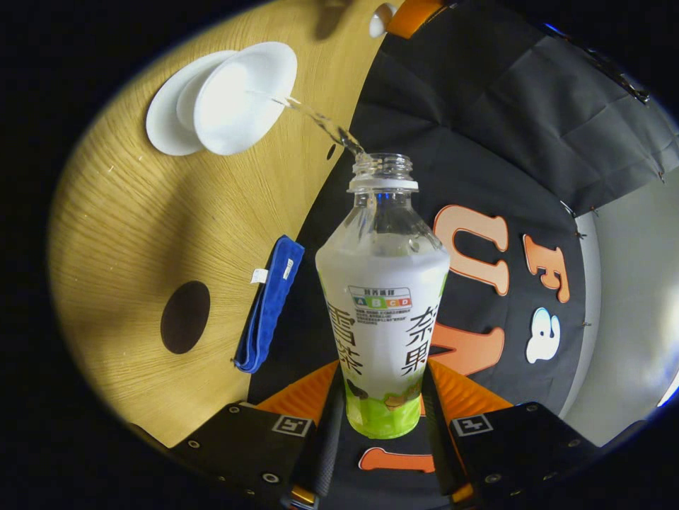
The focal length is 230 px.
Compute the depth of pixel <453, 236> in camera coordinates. 60.4 cm
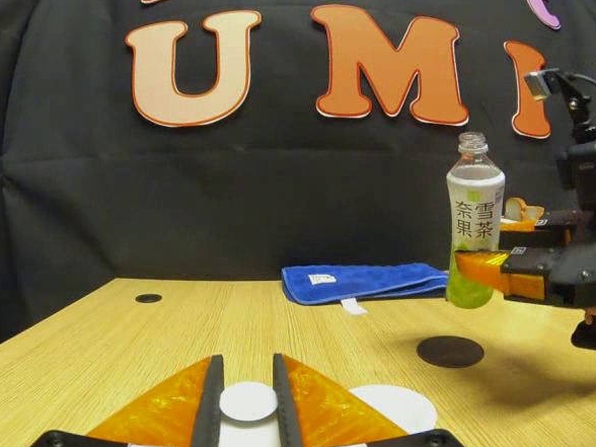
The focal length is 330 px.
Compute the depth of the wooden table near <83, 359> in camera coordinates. 31.4 cm
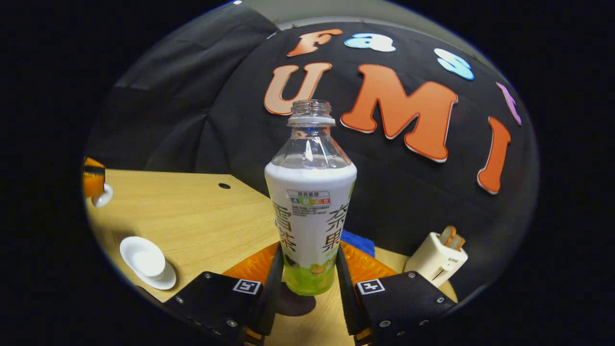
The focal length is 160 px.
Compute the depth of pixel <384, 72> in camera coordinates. 36.0 cm
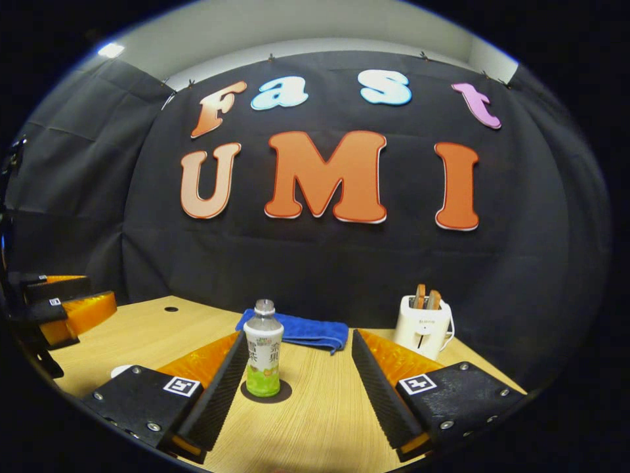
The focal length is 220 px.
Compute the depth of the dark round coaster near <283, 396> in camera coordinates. 27.5 cm
